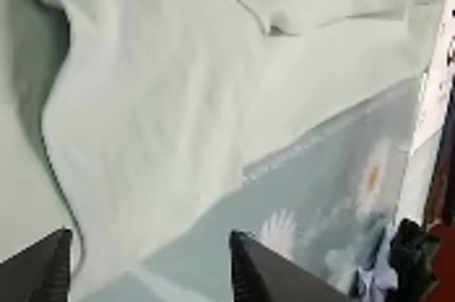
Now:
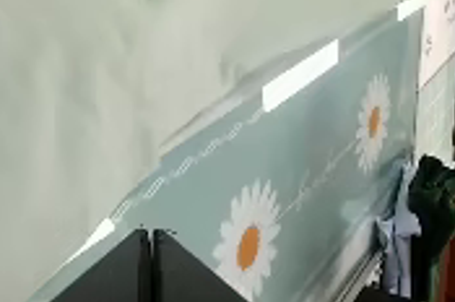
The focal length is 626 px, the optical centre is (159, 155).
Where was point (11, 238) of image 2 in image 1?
[115, 216]
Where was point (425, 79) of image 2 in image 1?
[415, 147]
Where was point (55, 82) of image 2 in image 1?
[173, 87]
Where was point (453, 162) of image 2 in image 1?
[425, 229]
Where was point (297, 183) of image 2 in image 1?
[310, 220]
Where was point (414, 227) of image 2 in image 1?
[392, 282]
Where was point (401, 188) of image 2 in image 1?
[383, 245]
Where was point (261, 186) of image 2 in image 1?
[286, 216]
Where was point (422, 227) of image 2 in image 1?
[399, 283]
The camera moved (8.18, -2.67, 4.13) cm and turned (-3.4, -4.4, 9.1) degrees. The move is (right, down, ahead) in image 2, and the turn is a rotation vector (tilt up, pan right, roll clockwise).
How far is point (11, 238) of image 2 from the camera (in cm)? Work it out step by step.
Match in image 1: (115, 216)
Lens distortion: small
Corrected for the turn = (115, 216) rotated by (3.4, 4.4, -9.1) degrees = (170, 181)
Parallax in x = 170 - 11 = 159 px
Pixels from centre = 170 - 159 = 11 px
Depth = (focal length * move right - pixels from centre * move ahead) / parallax = (626 * 8.18 - 11 * 4.13) / 159 = (5120.68 - 45.43) / 159 = 5075.25 / 159 = 31.9 cm
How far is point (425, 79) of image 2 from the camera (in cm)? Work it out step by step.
Match in image 1: (415, 147)
Lens distortion: small
Corrected for the turn = (415, 147) rotated by (3.4, 4.4, -9.1) degrees = (466, 63)
Parallax in x = 466 - 425 = 41 px
Pixels from centre = 466 - 159 = 307 px
Depth = (focal length * move right - pixels from centre * move ahead) / parallax = (626 * 8.18 - 307 * 4.13) / 41 = (5120.68 - 1267.91) / 41 = 3852.77 / 41 = 94.0 cm
